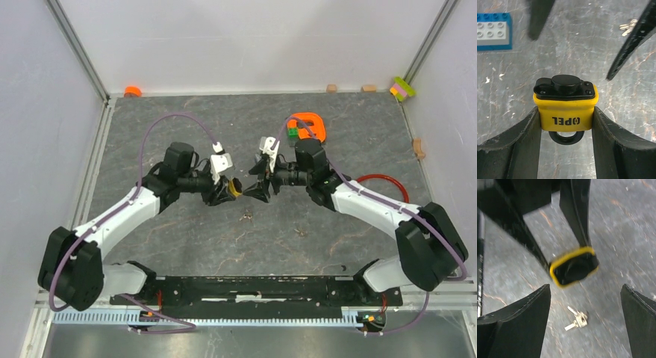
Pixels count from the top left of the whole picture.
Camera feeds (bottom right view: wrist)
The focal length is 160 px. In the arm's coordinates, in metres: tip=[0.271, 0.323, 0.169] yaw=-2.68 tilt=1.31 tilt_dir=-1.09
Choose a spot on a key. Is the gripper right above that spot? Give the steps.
Key: at (582, 321)
Going straight down, the gripper lands at: (592, 314)
Error right in the image ≈ -0.018 m
Error up in the image ≈ -0.013 m
Image right, in the arm's axes = (cos(yaw), sin(yaw)) = (cos(-2.68), sin(-2.68)) = (-0.895, -0.445)
Image up, in the arm's axes = (-sin(yaw), cos(yaw)) = (0.445, -0.895)
Move = error right × image right + error up × image up = -0.018 × (-0.895, -0.445) + (-0.013) × (0.445, -0.895) = (0.010, 0.020) m
Goal = tip + move = (0.271, 0.323) + (0.010, 0.020) = (0.281, 0.343) m
Distance to move = √(0.010² + 0.020²) = 0.022 m
Lined up (within 0.02 m)? 0.022 ≥ 0.02, so no
